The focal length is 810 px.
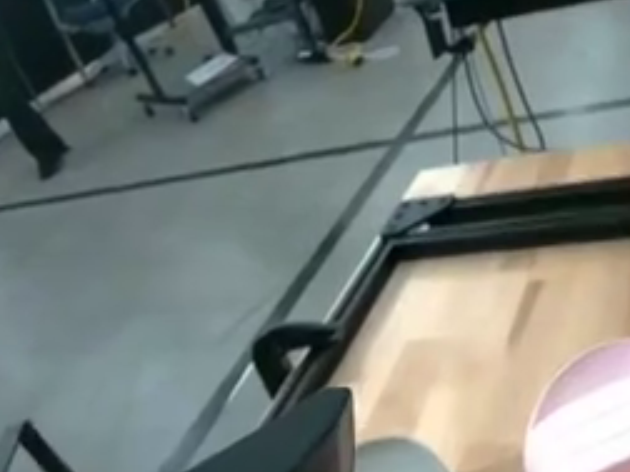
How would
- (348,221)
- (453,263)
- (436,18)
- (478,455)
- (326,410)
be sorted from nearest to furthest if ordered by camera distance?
(326,410) < (478,455) < (453,263) < (436,18) < (348,221)

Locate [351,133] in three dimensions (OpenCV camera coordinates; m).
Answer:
(0.166, -0.434, 3.509)

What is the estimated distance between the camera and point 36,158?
4890mm

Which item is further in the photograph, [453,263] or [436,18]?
[436,18]

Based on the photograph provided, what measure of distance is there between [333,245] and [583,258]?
208.1 cm

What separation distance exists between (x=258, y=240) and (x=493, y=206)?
2.255 meters

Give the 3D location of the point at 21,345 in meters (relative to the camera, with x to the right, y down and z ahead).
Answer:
(-0.989, 0.384, 2.985)

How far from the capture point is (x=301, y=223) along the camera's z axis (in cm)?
296.6

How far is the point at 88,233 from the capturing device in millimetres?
3661

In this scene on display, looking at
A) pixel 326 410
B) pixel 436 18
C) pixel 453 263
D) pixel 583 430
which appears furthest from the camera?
pixel 436 18

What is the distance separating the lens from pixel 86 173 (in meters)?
4.403

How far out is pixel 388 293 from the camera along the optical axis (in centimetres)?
72.5

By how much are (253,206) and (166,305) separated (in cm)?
62.0

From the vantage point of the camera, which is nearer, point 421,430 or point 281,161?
point 421,430

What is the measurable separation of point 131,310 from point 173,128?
1835mm

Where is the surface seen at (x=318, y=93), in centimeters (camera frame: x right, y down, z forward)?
(3.5, -70.0, 410.8)

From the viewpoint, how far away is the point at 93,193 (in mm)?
4114

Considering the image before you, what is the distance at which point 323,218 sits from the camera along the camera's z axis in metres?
2.913

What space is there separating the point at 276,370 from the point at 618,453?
0.372 m

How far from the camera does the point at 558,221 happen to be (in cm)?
68.7

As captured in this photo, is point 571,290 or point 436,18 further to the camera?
point 436,18

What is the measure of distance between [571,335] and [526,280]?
0.298 ft

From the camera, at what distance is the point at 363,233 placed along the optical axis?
2.724m
